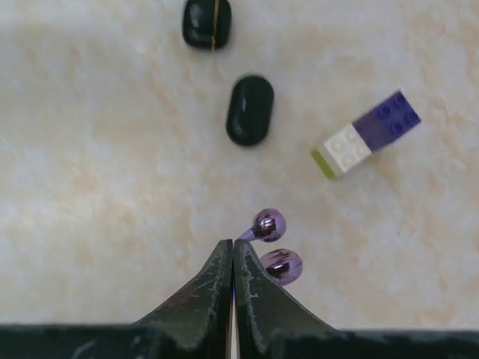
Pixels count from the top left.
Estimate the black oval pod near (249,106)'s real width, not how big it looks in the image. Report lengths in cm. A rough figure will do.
Just about 4 cm.

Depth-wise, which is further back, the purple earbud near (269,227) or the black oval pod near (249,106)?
That would be the black oval pod.

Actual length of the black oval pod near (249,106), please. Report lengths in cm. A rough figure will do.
close to 6 cm

